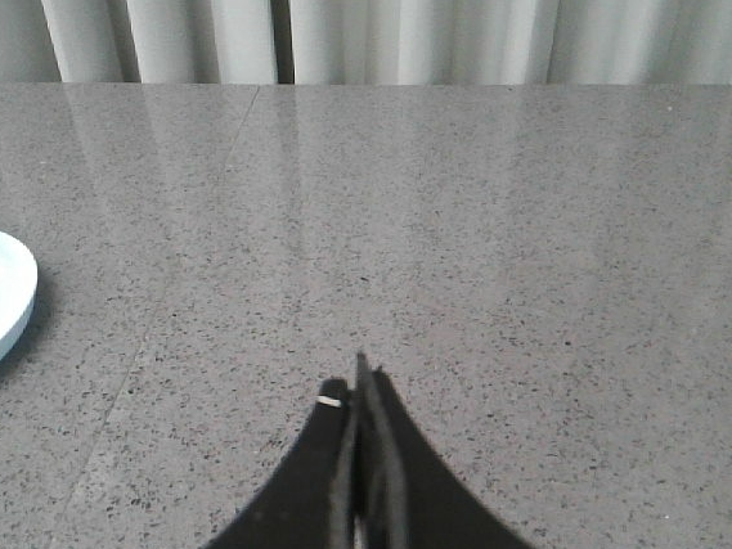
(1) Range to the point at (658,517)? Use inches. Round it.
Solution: 11 inches
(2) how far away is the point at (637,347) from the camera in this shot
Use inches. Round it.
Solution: 14 inches
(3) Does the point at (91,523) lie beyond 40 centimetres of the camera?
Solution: No
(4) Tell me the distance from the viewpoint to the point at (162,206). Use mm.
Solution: 475 millimetres
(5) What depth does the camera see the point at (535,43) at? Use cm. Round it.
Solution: 67 centimetres
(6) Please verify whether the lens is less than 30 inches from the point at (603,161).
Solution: Yes
